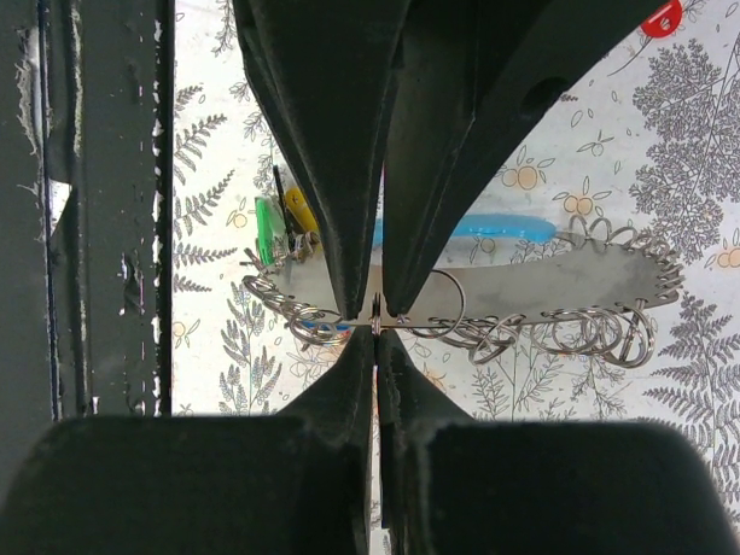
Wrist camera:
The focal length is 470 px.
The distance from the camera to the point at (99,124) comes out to 10.1 inches.
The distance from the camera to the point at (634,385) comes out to 10.9 inches.
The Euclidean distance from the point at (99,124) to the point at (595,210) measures 10.9 inches.
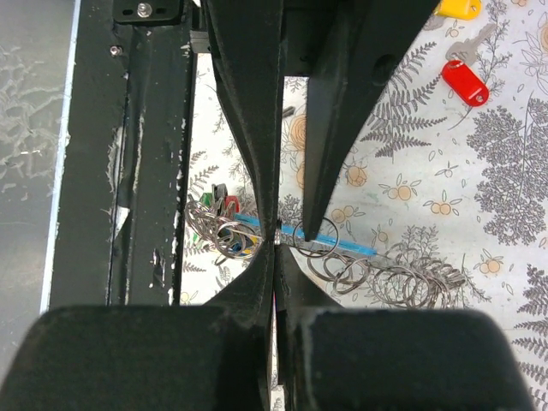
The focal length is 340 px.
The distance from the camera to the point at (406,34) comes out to 3.6 inches.
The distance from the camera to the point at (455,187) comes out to 11.3 inches.
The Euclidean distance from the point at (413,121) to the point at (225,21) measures 9.9 inches.
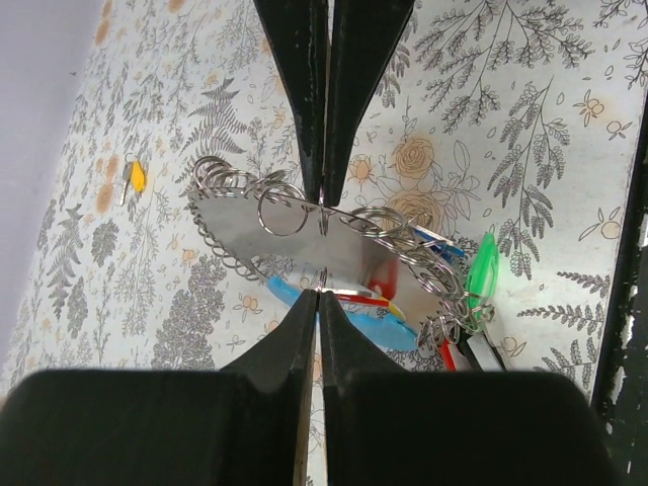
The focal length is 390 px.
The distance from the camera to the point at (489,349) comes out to 7.5 inches.
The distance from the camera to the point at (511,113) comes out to 8.7 inches.
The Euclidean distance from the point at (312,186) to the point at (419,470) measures 4.5 inches.
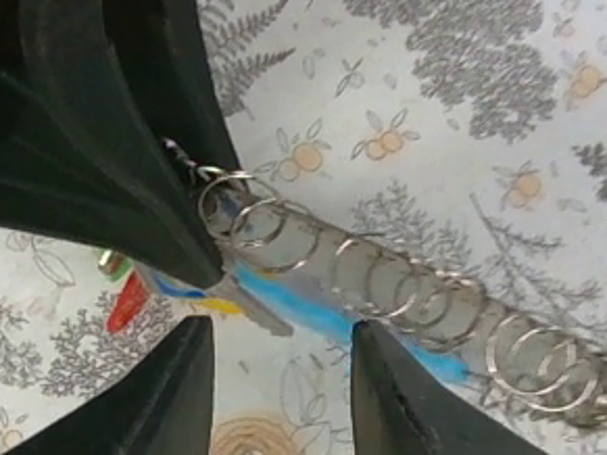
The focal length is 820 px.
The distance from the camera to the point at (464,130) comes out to 13.8 inches.
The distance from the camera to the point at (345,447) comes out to 12.4 inches.
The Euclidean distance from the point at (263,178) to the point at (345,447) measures 4.4 inches.
